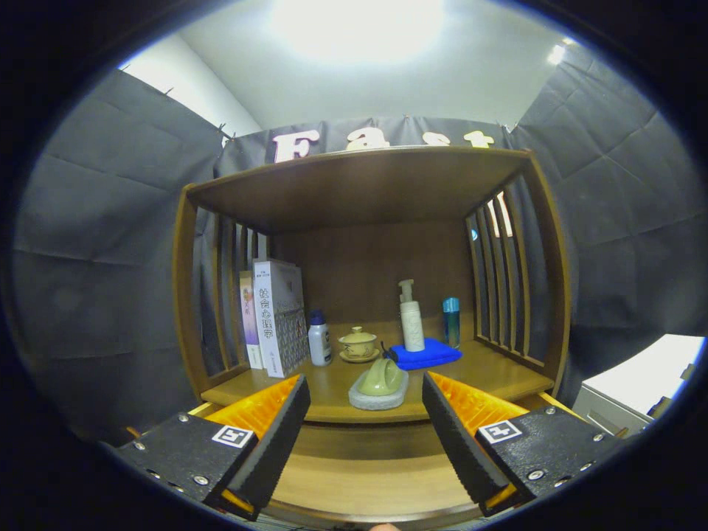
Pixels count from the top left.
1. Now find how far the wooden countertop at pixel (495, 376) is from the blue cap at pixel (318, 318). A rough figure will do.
About 14 inches
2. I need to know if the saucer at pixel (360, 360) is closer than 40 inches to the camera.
Yes
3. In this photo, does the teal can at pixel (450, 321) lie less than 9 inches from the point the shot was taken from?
No
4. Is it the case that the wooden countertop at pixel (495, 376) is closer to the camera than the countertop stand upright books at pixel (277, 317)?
Yes
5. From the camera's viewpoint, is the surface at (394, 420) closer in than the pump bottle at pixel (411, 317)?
Yes
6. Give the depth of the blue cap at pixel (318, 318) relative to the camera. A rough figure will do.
About 18 inches
